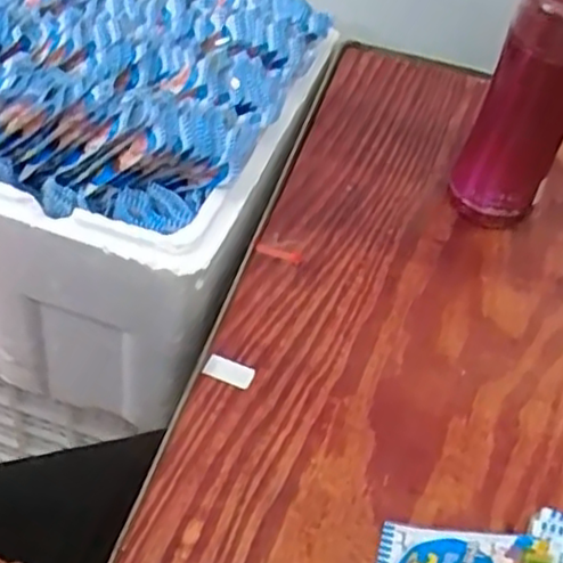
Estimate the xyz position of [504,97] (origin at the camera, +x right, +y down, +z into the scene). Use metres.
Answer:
(0.156, -0.129, 0.568)

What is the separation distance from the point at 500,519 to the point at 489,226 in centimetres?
24.8

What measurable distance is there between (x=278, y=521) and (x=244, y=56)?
0.421 metres

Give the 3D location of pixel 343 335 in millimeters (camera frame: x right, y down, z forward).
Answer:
(43, 38, 543)

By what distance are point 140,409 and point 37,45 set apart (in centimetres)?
34.6

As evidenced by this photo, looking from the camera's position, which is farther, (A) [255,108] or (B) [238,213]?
(A) [255,108]

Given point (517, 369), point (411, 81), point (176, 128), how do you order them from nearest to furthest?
point (517, 369) → point (176, 128) → point (411, 81)

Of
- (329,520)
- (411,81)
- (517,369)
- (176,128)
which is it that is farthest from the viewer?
(411,81)

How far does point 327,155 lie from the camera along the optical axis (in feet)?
2.277

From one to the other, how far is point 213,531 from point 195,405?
0.296 ft

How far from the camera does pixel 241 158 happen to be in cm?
61.8

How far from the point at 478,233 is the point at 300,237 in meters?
0.142

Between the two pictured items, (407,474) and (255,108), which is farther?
(255,108)

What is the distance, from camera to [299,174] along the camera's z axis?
2.189 feet

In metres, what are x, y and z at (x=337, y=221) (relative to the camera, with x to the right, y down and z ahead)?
(0.044, -0.048, 0.627)

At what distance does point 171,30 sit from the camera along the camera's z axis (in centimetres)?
71.4

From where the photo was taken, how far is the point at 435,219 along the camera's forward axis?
630 mm

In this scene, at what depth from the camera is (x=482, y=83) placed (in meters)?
0.784

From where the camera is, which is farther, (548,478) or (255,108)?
(255,108)

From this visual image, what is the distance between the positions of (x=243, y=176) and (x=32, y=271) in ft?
0.601

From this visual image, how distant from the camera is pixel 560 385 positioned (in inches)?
21.18

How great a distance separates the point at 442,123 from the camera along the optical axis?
73.0cm

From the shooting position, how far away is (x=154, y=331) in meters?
0.582
